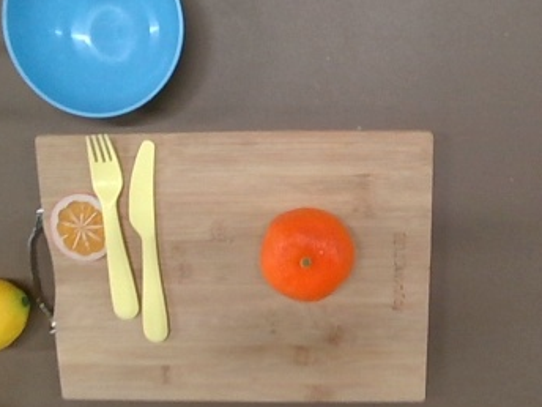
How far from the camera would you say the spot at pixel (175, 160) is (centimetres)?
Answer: The spot at pixel (175, 160) sits about 51.2 cm away.
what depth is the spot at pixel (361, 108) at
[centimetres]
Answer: 50.6 cm.
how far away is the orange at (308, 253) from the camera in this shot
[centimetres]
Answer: About 45.7 cm.
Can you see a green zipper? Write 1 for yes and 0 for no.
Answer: 0
